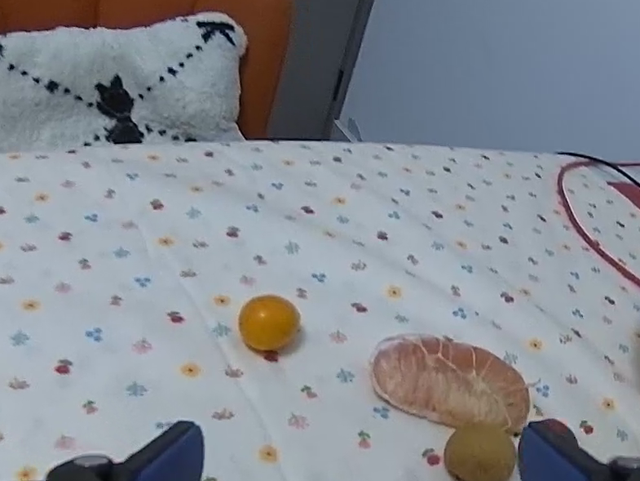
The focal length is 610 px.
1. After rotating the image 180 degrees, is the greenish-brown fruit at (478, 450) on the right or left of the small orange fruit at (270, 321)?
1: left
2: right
1: left
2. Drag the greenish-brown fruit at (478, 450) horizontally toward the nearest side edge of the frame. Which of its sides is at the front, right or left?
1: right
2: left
1: right
